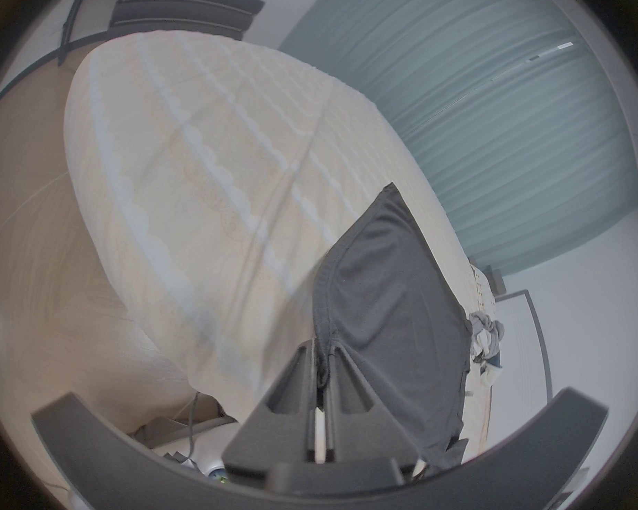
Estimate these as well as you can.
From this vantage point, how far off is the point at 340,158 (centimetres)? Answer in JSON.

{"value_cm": 28.3}

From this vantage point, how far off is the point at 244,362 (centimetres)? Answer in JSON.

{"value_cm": 10.6}

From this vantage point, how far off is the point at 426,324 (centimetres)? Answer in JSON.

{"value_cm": 27.4}

